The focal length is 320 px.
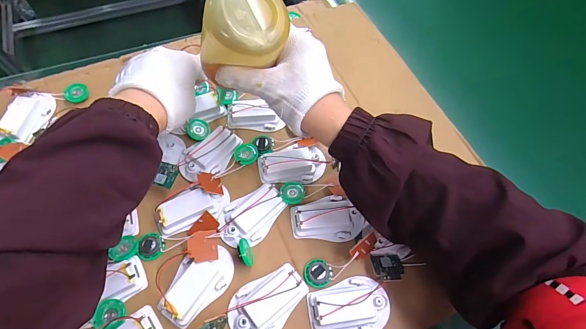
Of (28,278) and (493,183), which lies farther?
(493,183)

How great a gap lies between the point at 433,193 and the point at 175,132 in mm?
307

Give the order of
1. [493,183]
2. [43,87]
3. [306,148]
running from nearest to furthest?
[493,183], [306,148], [43,87]

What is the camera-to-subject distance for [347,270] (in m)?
0.346

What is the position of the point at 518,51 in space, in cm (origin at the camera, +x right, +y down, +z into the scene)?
(41.3, -20.7, 59.5)

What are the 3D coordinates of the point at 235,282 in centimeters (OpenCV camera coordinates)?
(-5.8, 12.0, 32.9)

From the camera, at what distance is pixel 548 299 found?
221 millimetres

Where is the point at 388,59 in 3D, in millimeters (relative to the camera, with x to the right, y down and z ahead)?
(141, -155, 478)

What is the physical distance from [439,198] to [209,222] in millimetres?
226

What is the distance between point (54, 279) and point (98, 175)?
0.223 ft

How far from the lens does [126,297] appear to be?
1.039ft

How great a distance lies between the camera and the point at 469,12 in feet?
2.295

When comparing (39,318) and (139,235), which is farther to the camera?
(139,235)

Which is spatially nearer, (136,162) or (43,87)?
(136,162)

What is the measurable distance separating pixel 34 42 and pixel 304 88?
172.5cm

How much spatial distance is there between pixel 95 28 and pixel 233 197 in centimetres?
158.0

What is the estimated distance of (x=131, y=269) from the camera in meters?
0.320

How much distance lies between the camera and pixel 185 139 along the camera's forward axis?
0.405 m

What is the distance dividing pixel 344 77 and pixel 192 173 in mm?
250

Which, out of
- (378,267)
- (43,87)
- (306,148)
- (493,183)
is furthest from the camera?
(43,87)

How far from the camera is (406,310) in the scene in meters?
0.321

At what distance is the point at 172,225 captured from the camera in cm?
34.1

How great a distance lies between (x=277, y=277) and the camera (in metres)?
0.323
